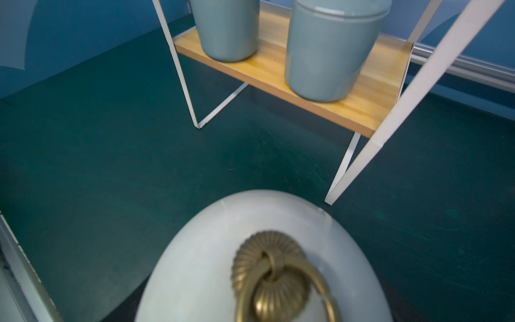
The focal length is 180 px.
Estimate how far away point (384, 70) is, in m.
0.231
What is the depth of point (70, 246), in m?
0.261
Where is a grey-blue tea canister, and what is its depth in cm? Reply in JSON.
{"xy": [335, 28], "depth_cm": 13.7}
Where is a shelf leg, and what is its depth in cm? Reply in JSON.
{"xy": [451, 51], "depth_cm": 10.5}
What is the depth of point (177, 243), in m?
0.066
